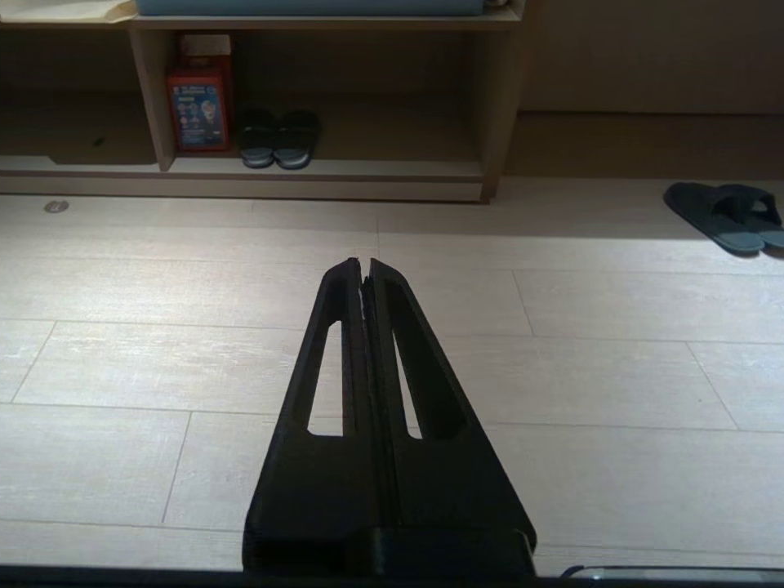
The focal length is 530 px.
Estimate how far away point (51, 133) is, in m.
1.465
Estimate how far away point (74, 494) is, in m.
0.777
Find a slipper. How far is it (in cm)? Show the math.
Location: (704, 205)
Edges: (678, 183), (764, 245)
Size in pixels = sqrt((764 - 678)^2 + (245 - 183)^2) = 106 px
Physical size: about 24.3 cm
Depth = focal length * physical size / size in pixels = 530 * 24.3 / 106 = 121.5 cm
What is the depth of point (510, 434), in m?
0.850
